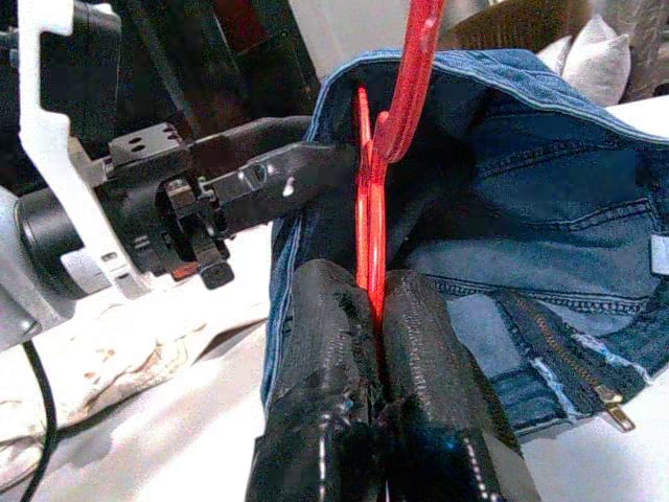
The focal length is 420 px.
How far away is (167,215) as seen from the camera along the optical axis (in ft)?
0.527

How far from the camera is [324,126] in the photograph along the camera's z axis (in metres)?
0.170

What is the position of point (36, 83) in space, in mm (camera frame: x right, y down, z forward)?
(-86, -47, 120)

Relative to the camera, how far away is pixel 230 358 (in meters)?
0.377

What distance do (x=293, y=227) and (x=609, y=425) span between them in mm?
179

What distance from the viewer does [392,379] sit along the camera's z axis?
0.064 meters

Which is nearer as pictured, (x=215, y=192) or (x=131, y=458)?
(x=215, y=192)

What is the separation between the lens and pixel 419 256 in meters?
0.298

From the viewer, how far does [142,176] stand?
15.2 cm

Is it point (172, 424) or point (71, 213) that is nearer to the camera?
point (71, 213)

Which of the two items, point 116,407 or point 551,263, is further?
point 116,407

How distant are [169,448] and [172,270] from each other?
204 mm

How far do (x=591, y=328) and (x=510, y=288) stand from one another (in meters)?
0.050

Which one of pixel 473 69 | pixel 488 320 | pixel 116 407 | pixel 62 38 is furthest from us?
pixel 116 407

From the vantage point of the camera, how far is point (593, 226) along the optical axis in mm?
264

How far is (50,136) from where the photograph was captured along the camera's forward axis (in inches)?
4.89

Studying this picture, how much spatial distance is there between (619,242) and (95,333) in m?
0.465

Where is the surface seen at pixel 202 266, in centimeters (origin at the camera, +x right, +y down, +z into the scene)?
(-5.2, 0.7, 16.4)

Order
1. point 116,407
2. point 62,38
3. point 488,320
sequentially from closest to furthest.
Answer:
point 62,38
point 488,320
point 116,407

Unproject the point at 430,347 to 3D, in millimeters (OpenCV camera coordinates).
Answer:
(15, 15, 64)

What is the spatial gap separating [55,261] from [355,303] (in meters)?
0.139

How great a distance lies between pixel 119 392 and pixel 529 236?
0.361m

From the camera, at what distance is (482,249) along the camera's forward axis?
28.6 centimetres
